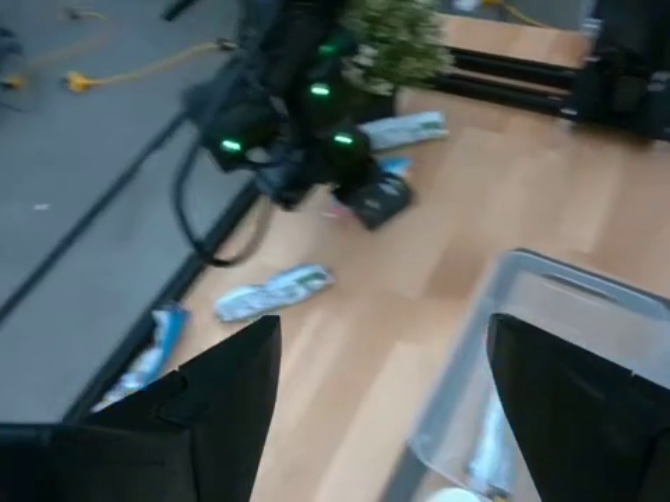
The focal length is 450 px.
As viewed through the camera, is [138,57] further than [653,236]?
Yes

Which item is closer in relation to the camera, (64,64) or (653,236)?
(653,236)

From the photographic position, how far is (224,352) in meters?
0.082

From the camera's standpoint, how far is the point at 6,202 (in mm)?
2013

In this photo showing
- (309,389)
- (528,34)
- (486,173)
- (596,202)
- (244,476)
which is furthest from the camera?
(528,34)

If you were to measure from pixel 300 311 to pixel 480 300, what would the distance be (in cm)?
19.0

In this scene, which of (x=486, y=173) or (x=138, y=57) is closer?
(x=486, y=173)

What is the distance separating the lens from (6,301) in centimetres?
165.6

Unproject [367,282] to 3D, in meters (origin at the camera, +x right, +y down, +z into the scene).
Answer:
(0.036, 0.035, 0.499)

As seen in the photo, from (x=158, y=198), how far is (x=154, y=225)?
0.486 feet

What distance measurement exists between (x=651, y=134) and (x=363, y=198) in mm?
371

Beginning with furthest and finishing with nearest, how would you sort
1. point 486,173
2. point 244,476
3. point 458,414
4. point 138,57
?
point 138,57
point 486,173
point 458,414
point 244,476

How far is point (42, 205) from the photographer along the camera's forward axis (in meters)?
1.968

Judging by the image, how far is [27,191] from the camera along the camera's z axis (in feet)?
6.687

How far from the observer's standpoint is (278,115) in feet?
1.230

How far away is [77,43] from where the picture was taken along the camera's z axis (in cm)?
279.4

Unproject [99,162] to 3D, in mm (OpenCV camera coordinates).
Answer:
(-1093, -411, 2079)

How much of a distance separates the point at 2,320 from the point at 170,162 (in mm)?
892

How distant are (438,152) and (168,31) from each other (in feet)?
8.764

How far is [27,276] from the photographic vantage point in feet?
5.656

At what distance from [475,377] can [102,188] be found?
1.967 metres

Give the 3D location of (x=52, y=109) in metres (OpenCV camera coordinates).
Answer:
(-1.533, -0.768, 2.418)

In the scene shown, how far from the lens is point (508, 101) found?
24.03 inches
